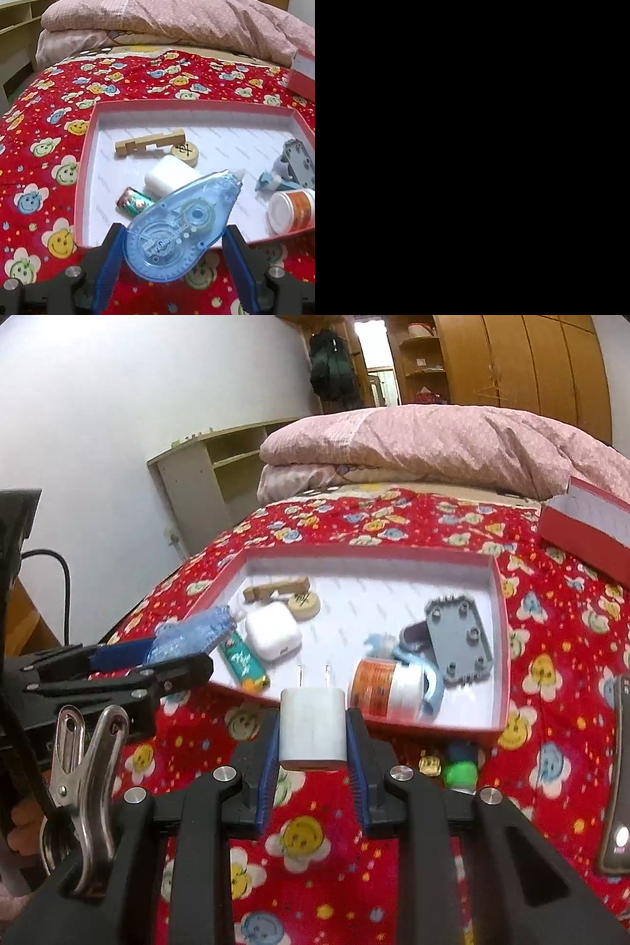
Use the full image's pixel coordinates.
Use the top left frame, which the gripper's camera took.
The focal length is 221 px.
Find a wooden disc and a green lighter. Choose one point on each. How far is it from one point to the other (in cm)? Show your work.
Wooden disc: at (184, 153), depth ~ 23.3 cm
Green lighter: at (134, 202), depth ~ 19.5 cm
Offset across the image ~ 6.6 cm
Depth offset = 23.3 - 19.5 = 3.8 cm
Straight-line distance = sqrt(offset across the image**2 + depth offset**2) = sqrt(6.6**2 + 3.8**2) = 7.6 cm
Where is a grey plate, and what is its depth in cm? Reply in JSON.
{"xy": [302, 164], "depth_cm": 24.0}
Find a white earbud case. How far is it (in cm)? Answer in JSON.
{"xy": [169, 178], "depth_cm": 20.1}
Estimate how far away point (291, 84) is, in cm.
40.3
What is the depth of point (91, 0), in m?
0.551
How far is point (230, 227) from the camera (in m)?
0.112
